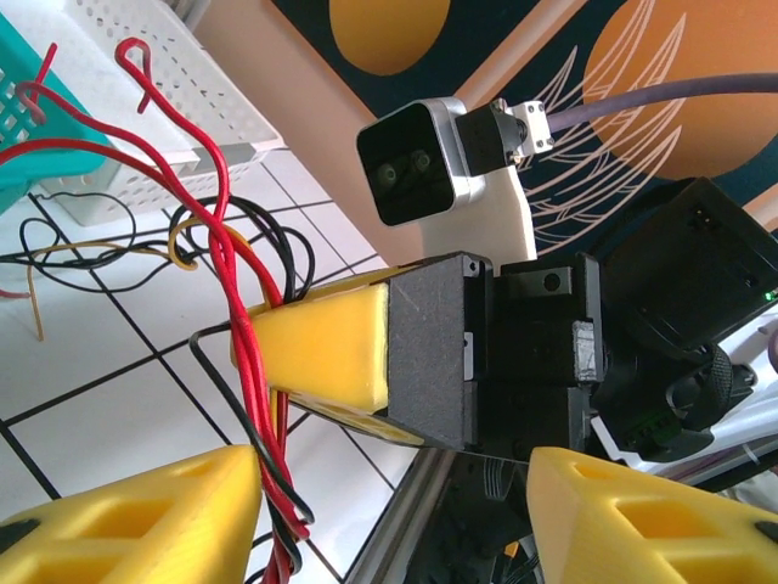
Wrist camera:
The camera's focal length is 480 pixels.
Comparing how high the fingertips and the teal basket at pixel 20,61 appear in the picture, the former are lower.
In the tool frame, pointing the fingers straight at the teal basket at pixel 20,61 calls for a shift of 20.6 cm left and 7.1 cm up.
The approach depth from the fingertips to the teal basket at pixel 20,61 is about 22.4 cm.
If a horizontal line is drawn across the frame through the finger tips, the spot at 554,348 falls above it.
